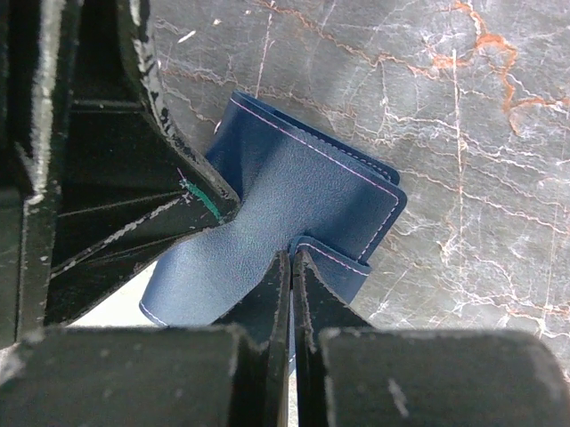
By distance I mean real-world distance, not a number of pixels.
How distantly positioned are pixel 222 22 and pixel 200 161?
0.071m

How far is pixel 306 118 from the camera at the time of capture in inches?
6.10

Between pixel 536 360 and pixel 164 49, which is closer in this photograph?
pixel 536 360

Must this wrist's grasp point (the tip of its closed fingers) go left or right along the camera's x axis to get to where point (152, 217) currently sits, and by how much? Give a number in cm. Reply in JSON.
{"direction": "left", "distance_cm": 4.2}

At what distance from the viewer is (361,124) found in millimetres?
153

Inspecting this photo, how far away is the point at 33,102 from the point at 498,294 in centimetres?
18.0

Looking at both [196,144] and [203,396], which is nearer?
[203,396]

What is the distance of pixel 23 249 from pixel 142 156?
0.115ft

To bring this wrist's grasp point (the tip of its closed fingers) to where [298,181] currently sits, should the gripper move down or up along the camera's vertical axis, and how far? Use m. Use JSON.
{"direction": "up", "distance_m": 0.029}

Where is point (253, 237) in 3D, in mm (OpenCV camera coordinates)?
(-13, 10, 156)

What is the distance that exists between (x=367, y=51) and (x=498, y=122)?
58mm

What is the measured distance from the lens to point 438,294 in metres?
0.170

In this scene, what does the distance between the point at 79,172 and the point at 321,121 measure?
0.312ft

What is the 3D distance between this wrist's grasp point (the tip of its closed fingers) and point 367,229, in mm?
31

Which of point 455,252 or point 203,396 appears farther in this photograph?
point 455,252

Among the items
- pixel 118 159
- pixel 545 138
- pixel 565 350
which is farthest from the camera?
pixel 565 350

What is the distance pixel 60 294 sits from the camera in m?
0.101

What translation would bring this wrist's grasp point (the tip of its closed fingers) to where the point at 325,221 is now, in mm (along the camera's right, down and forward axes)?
(13, -14, 1)

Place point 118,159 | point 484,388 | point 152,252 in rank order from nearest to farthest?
1. point 484,388
2. point 118,159
3. point 152,252

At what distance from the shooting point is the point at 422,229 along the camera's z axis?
0.163 m

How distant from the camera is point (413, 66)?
14.5 centimetres

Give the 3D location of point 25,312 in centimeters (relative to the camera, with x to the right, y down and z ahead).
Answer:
(-5.5, 2.1, 8.3)

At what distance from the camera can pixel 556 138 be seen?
147 mm

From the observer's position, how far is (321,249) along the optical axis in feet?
0.502

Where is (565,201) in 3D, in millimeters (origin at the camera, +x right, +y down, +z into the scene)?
(115, -5, 153)

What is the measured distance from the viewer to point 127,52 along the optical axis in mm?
64

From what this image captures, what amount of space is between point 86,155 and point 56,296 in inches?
1.62
